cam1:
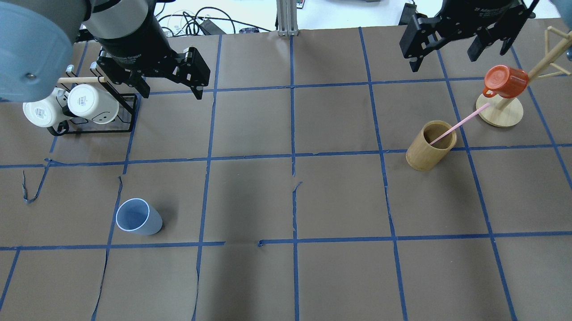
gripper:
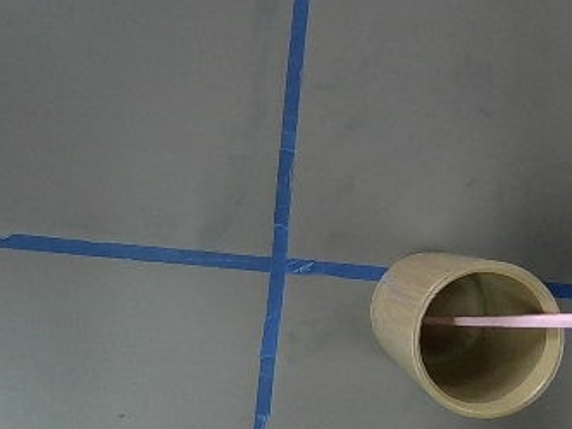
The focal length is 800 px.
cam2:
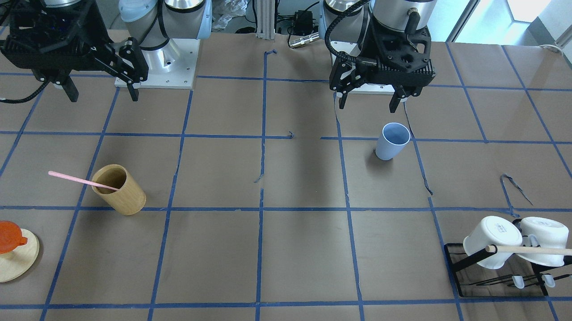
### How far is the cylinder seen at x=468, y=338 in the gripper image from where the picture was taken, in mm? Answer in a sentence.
The camera sees the cylinder seen at x=468, y=338 in the gripper image at a depth of 525 mm.

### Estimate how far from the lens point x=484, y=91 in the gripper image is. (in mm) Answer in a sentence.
The photo places point x=484, y=91 in the gripper image at a depth of 537 mm.

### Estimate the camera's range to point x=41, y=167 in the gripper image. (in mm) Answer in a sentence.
Seen from the camera, point x=41, y=167 in the gripper image lies at a depth of 524 mm.

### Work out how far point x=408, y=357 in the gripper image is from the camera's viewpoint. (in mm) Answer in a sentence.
The scene depth at point x=408, y=357 in the gripper image is 413 mm.

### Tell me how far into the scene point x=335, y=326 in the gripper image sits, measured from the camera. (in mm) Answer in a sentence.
The distance from the camera to point x=335, y=326 in the gripper image is 533 mm.

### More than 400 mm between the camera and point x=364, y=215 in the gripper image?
Yes

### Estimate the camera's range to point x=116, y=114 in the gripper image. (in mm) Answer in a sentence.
Point x=116, y=114 in the gripper image appears at a camera distance of 526 mm.

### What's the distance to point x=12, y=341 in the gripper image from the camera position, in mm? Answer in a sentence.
The z-distance from the camera to point x=12, y=341 in the gripper image is 524 mm.

